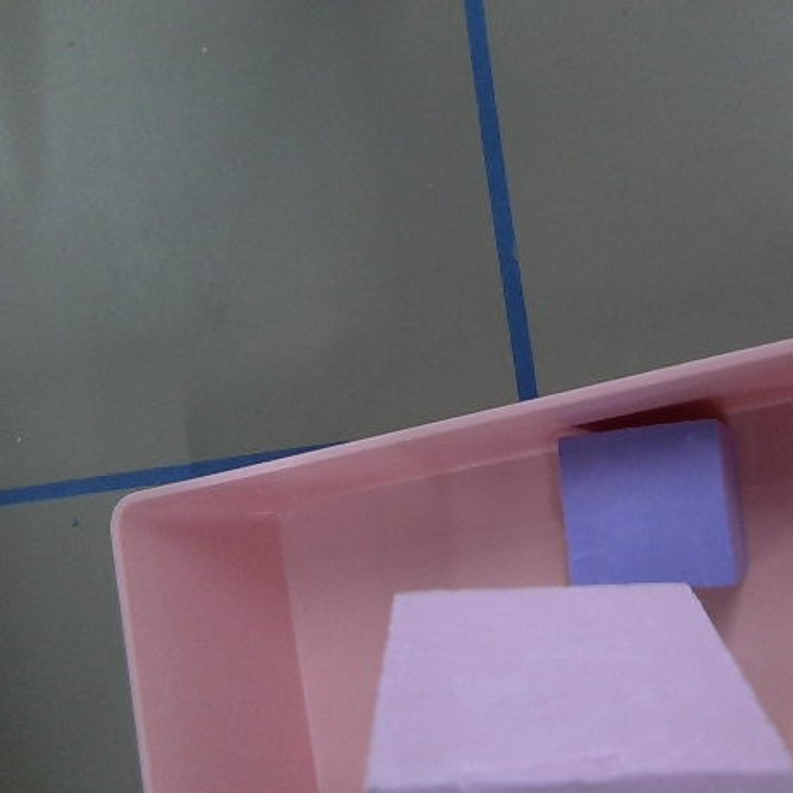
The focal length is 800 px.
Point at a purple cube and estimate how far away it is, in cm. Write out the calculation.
Location: (647, 492)
Opposite edges: (564, 516), (736, 501)
Span in the image = sqrt((736 - 564)^2 + (516 - 501)^2) = 173 px
Physical span ≈ 6.4 cm
Distance = focal length * physical span / span in the image = 800 * 6.4 / 173 = 29.6 cm
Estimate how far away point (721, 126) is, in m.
0.35
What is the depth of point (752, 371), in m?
0.27
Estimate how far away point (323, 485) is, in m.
0.37
